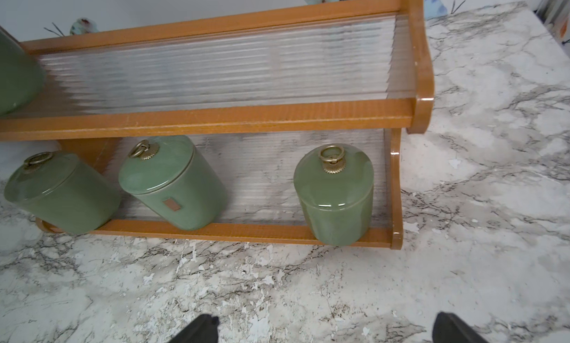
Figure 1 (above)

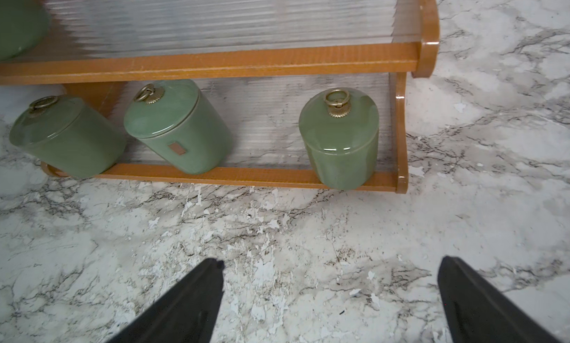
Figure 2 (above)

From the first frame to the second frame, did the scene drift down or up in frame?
up
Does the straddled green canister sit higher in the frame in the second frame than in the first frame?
yes
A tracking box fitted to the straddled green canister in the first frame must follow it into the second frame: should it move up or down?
up
